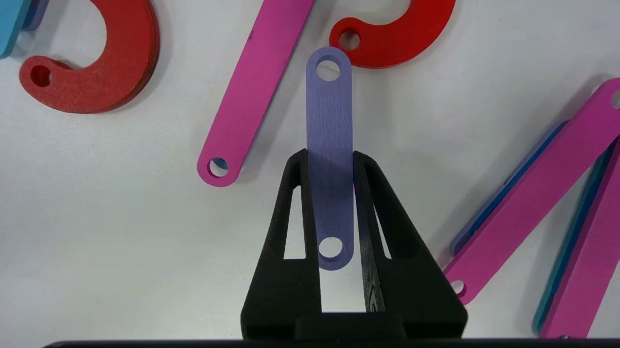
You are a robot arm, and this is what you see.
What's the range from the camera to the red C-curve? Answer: approximately 13.8 centimeters
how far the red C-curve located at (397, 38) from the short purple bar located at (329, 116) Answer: approximately 5.1 centimeters
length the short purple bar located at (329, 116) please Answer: approximately 9.1 centimeters
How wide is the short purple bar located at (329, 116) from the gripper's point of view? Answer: approximately 1.8 centimeters
